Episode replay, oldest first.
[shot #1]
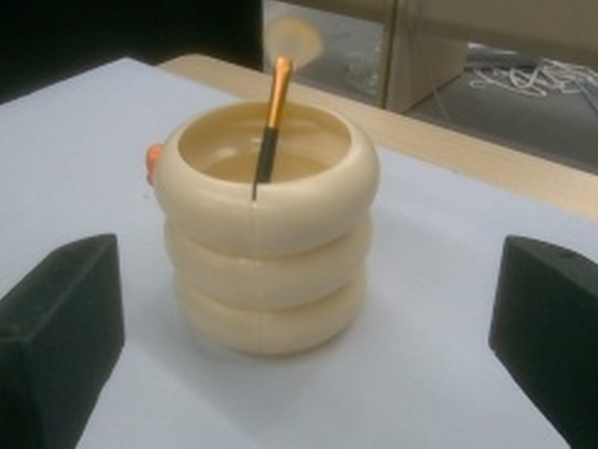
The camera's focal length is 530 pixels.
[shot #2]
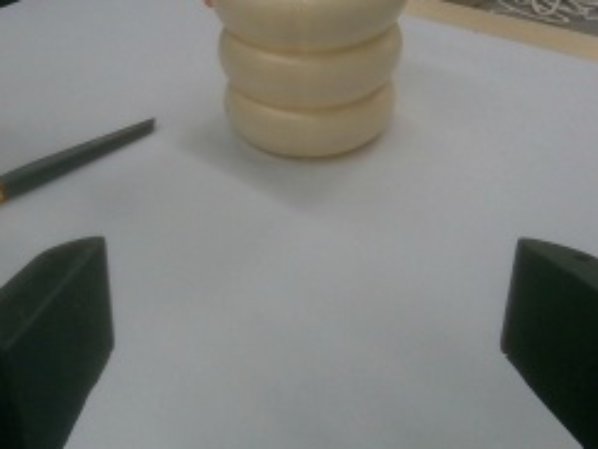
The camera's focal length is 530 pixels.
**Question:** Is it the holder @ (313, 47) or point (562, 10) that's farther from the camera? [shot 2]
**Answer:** Point (562, 10).

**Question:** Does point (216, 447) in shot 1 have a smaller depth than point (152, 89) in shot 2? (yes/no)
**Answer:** Yes.

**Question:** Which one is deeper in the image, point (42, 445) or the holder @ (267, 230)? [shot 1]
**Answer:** The holder @ (267, 230).

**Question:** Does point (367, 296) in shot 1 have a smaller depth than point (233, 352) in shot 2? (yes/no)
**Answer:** No.

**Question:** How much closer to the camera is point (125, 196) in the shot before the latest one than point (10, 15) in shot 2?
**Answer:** 104 mm.

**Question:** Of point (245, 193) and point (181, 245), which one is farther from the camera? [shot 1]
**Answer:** Point (181, 245).

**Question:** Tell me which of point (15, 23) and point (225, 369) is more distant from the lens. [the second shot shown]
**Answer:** Point (15, 23).

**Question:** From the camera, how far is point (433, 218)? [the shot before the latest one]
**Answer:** Approx. 357 mm.

